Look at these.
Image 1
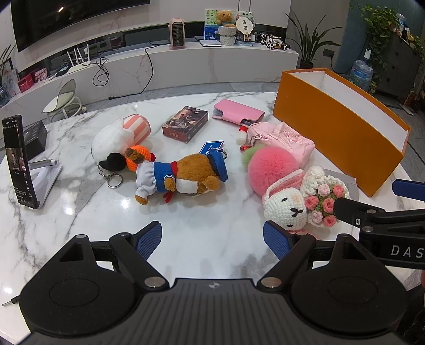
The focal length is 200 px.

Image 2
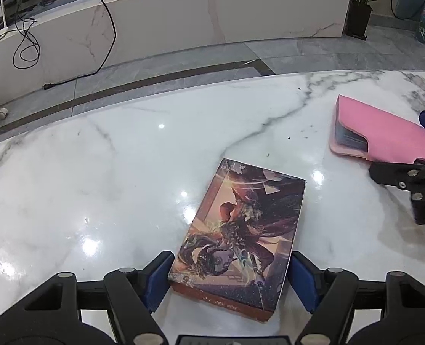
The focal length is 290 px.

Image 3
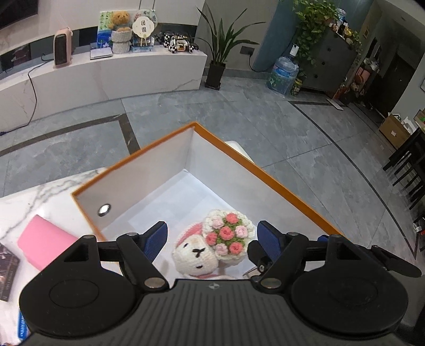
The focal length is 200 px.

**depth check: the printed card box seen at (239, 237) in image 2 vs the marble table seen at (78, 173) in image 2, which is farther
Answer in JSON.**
{"result": "marble table"}

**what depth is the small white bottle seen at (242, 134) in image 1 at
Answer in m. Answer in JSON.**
{"result_m": 0.368}

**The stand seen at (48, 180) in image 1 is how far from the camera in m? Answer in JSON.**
{"result_m": 0.292}

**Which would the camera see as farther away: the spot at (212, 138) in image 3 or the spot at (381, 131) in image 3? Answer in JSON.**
{"result": "spot at (381, 131) in image 3"}

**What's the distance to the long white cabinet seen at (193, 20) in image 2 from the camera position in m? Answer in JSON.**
{"result_m": 1.123}

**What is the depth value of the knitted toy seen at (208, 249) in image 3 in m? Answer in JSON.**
{"result_m": 0.240}

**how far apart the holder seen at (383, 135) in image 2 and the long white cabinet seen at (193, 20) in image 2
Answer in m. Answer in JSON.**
{"result_m": 1.141}

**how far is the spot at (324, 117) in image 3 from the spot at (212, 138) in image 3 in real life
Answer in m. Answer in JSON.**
{"result_m": 2.140}

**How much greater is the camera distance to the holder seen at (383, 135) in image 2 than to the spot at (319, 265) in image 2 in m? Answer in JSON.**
{"result_m": 0.044}

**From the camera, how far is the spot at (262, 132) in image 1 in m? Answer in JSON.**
{"result_m": 0.328}

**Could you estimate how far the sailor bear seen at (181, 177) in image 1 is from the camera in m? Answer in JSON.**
{"result_m": 0.252}

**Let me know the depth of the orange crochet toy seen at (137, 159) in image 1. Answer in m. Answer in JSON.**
{"result_m": 0.255}

